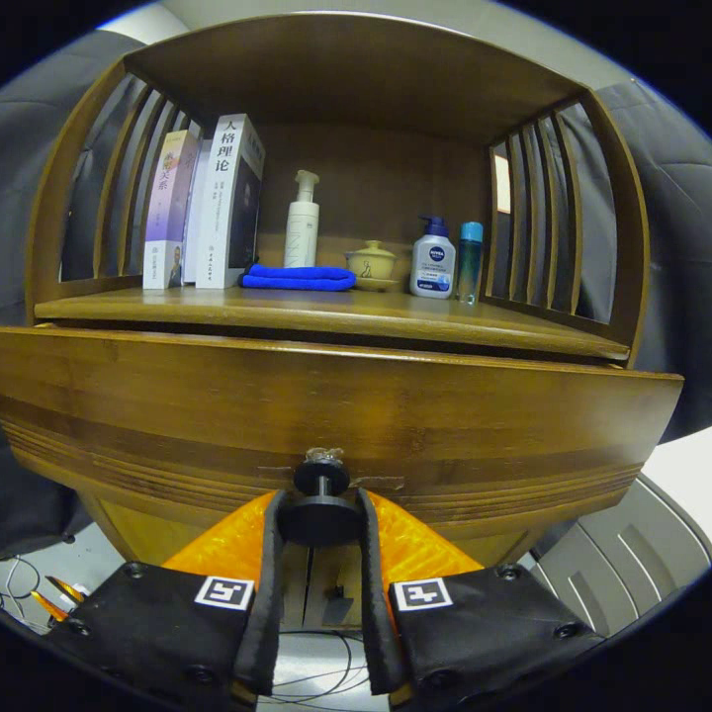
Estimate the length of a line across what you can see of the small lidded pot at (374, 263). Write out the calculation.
Real size ≈ 6.8 cm
Opposite edges: (346, 266), (395, 266)
Size in the image = 395 − 346 = 49 px
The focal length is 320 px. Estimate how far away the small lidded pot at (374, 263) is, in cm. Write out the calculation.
Distance = focal length × real size / size in the image = 320 × 6.8 / 49 = 44.4 cm
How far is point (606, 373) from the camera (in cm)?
13.6
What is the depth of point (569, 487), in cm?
16.3
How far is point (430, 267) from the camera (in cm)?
42.4
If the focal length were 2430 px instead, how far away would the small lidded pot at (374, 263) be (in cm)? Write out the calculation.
Distance = focal length × real size / size in the image = 2430 × 6.8 / 49 = 337.2 cm
